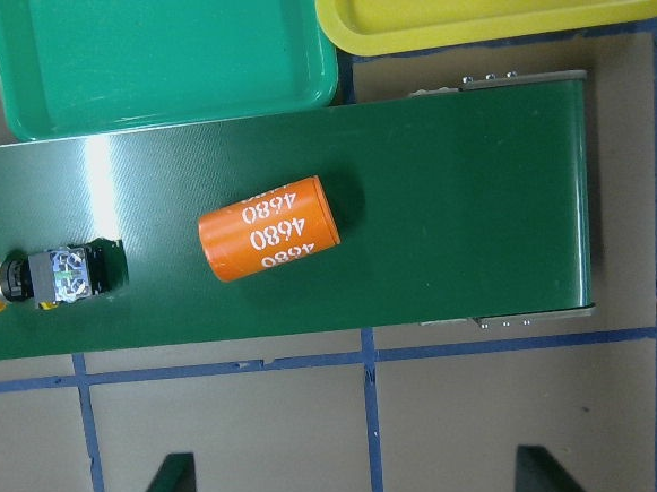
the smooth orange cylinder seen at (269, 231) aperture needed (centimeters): 4.5
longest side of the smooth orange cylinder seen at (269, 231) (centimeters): 8.2
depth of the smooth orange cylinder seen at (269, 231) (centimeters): 31.8
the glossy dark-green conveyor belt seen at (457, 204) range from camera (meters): 0.346
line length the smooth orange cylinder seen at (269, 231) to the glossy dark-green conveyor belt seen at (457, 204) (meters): 0.126
